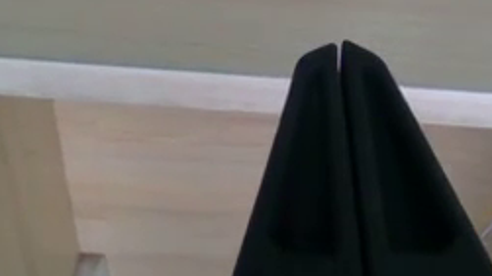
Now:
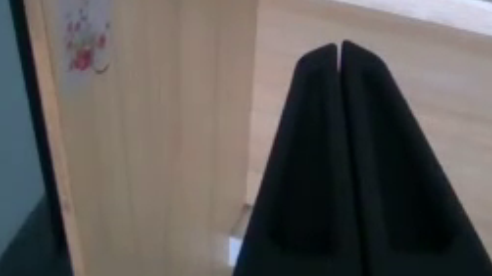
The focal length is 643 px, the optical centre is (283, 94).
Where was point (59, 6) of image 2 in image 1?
out of view
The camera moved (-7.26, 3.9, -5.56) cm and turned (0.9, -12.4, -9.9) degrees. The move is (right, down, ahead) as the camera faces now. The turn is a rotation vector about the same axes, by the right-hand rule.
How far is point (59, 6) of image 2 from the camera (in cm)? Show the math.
In image 1: out of view, so can't triangulate
Depth ≈ 44.4 cm
